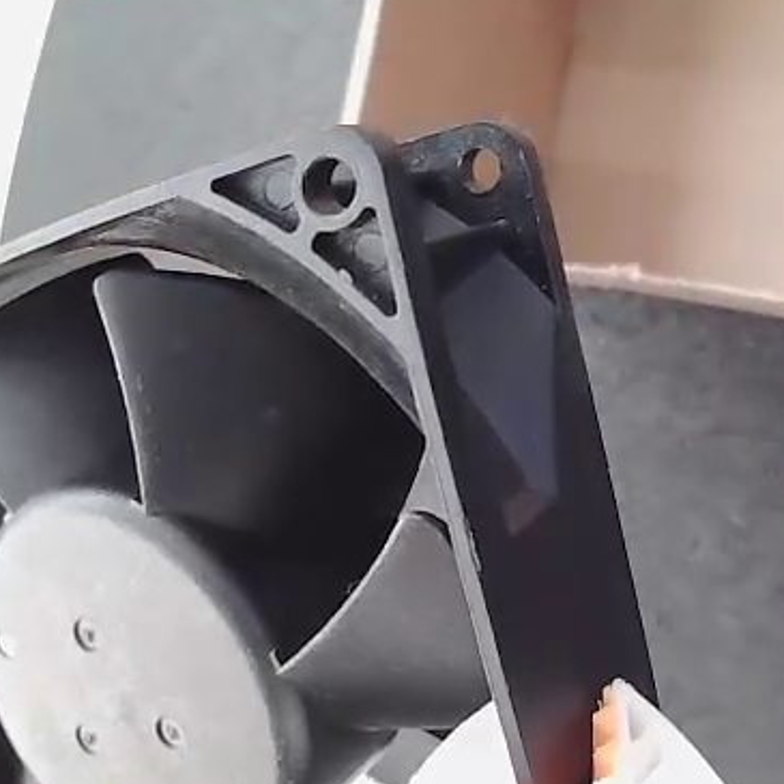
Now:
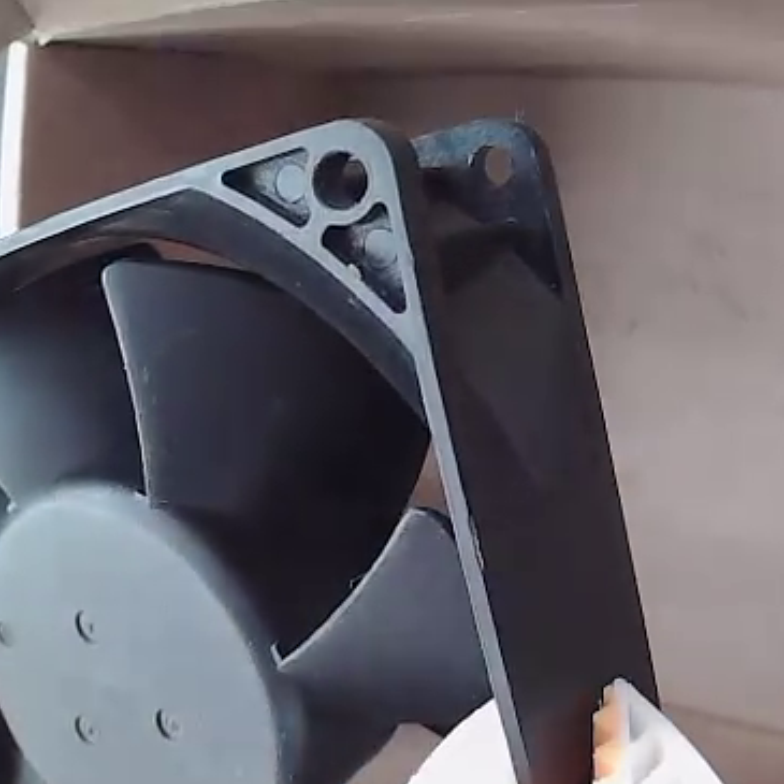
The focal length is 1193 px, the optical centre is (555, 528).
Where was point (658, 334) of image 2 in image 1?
[769, 70]
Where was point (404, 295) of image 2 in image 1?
moved
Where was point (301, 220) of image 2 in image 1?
moved
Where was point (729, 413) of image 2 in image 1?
out of view
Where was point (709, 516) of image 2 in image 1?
out of view
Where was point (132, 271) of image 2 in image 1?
moved
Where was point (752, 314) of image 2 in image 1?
out of view
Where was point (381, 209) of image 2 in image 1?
moved
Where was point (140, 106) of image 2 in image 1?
out of view
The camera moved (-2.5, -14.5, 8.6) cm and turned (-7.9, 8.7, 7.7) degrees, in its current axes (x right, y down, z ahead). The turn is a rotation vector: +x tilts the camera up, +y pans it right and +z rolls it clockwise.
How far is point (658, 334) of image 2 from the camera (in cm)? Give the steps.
Match in image 1: (769, 70)
Lens distortion: too large to triangulate
Depth ≈ 21.5 cm
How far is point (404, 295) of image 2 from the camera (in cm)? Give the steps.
Match in image 1: it moved, so can't triangulate
Depth ≈ 11.8 cm
